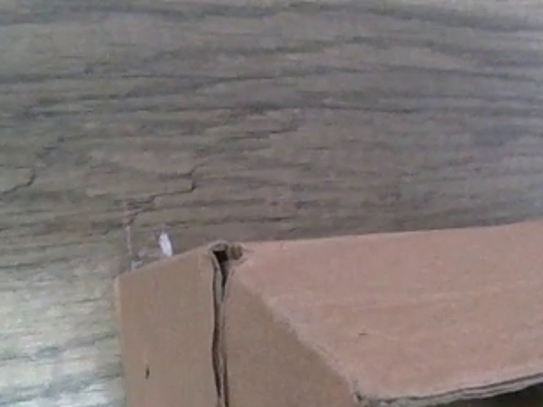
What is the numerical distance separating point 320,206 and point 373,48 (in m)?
0.058

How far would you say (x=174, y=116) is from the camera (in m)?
0.206

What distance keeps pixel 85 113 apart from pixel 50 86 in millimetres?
12

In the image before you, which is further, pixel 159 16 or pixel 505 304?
pixel 159 16

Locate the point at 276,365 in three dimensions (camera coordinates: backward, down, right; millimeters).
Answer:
(-93, 22, 1)

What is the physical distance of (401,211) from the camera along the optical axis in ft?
0.762

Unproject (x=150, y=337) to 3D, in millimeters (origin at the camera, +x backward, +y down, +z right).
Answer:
(-159, 31, -28)

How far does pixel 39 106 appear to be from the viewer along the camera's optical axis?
0.193m

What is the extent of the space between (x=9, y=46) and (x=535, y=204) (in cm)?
18.6

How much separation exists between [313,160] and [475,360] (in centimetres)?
14.4

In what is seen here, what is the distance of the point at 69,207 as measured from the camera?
19.3cm

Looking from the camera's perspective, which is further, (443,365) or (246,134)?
(246,134)

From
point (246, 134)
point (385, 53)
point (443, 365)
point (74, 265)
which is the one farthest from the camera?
point (385, 53)

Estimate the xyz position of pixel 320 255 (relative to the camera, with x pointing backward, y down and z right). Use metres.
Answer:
(-0.114, 0.009, 0.008)

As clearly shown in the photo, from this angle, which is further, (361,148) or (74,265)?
(361,148)

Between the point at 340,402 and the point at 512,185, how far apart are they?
194 millimetres

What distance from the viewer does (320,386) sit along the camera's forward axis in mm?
81

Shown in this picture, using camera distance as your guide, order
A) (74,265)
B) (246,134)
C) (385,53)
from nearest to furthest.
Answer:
(74,265)
(246,134)
(385,53)

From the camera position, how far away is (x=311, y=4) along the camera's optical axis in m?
0.227

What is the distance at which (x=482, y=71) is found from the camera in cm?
25.0

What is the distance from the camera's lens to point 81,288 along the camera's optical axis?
192 millimetres

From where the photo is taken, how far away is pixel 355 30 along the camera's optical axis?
23.2 centimetres

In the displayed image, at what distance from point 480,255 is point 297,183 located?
4.16 inches
